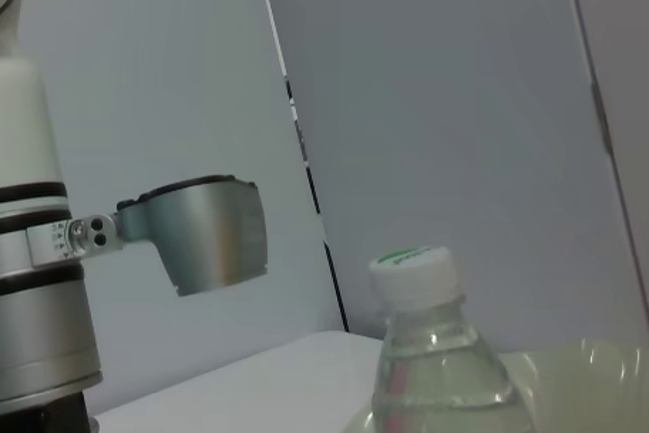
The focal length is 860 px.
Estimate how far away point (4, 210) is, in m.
0.356
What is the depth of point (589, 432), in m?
0.508
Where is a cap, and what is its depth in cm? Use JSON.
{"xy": [412, 278], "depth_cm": 31.7}
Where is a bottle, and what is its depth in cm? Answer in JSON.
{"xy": [453, 423], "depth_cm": 31.7}
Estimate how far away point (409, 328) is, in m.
0.325
